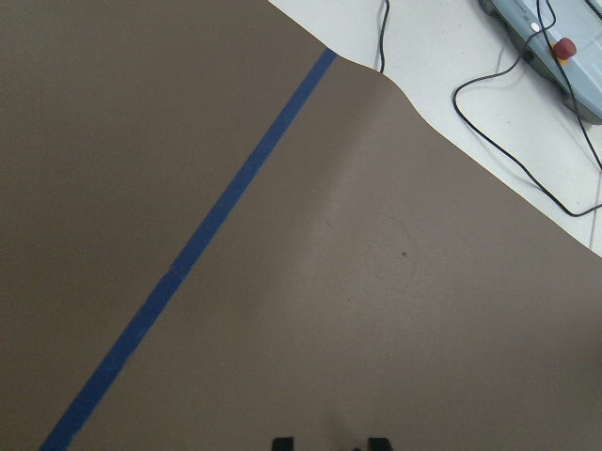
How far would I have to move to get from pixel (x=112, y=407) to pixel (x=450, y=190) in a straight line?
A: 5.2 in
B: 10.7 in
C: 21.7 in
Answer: B: 10.7 in
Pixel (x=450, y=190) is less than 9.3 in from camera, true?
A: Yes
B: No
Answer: B: No
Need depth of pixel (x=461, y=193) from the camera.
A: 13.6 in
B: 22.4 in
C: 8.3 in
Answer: A: 13.6 in
